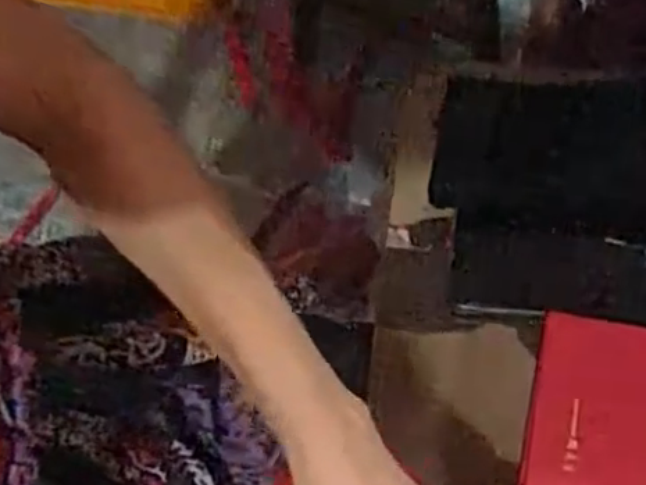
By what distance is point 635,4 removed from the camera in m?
0.526

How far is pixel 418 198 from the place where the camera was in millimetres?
547

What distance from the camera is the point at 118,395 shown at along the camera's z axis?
0.497 meters

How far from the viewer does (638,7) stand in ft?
1.726

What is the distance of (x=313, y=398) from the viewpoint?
377 mm

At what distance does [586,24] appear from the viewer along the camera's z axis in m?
0.549

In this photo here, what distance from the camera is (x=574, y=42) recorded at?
1.831 feet

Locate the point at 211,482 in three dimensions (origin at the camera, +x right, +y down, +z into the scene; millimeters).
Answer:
(-73, 159, 556)

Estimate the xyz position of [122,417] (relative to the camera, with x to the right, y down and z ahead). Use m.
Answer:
(-0.115, 0.102, 0.497)

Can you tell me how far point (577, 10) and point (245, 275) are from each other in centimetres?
30.4

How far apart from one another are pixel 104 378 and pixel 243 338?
0.141 m

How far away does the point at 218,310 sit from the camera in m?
0.394

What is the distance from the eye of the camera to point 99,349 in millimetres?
495

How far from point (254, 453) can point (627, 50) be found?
14.44 inches

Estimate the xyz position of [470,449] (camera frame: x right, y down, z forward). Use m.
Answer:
(0.086, 0.121, 0.478)

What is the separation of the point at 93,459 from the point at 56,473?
0.025 meters
